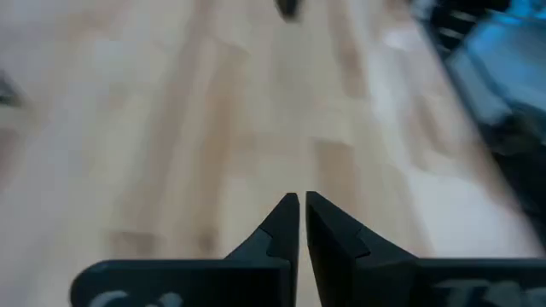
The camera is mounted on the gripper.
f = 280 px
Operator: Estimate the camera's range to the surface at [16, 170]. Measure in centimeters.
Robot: 22.0
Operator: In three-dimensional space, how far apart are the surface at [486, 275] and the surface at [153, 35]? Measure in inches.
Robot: 15.7
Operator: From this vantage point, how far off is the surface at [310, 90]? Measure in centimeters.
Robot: 34.4
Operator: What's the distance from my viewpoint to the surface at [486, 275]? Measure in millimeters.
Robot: 36
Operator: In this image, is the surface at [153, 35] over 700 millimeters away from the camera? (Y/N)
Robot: N.
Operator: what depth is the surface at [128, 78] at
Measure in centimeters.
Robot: 29.7
